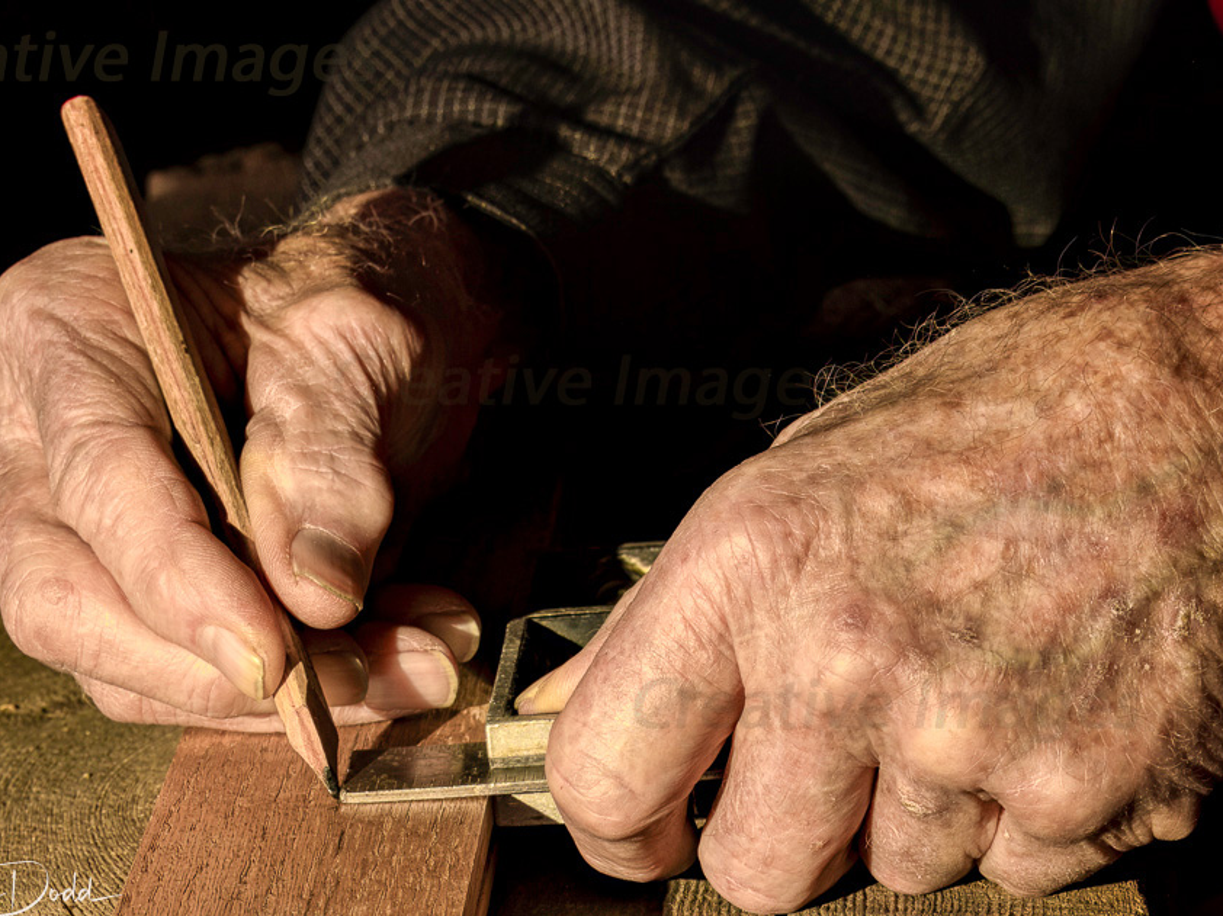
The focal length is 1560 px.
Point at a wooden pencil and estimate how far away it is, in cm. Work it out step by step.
Pixel: (191, 399)
Edges: (74, 97), (336, 794)
Apparent size = √((336 − 74)² + (794 − 97)²) = 745 px
Physical size ≈ 12.5 cm
Depth = focal length × physical size ÷ apparent size = 1560 × 12.5 ÷ 745 = 26.2 cm
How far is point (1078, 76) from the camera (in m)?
0.389
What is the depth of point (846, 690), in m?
0.227
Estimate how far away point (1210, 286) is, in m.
0.249
